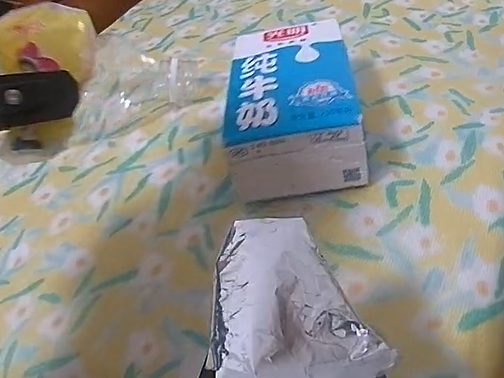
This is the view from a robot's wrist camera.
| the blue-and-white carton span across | 6.2 cm |
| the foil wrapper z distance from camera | 10.0 cm |
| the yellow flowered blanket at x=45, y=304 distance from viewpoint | 21.5 cm |
